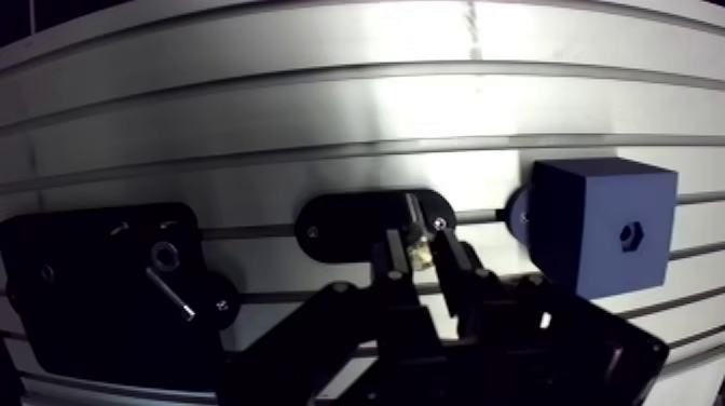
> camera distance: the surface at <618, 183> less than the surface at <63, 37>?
yes
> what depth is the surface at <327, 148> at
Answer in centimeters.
26.8 centimeters
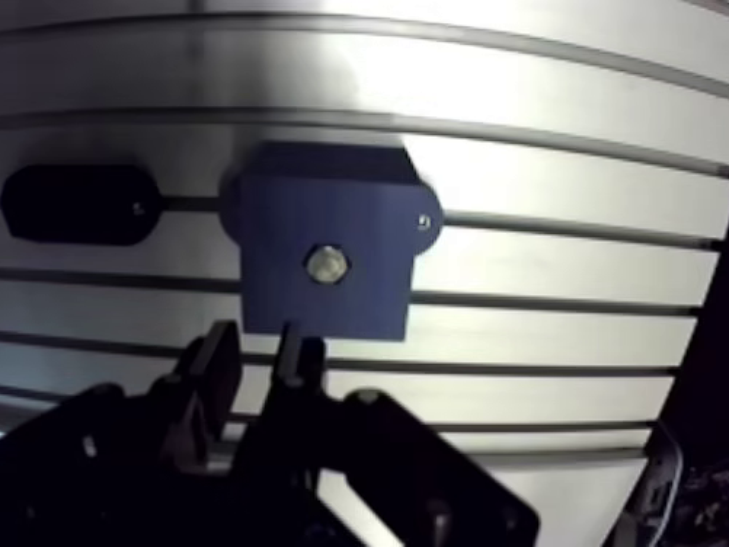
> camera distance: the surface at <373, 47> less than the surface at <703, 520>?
yes
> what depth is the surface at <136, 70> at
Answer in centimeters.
26.0 centimeters
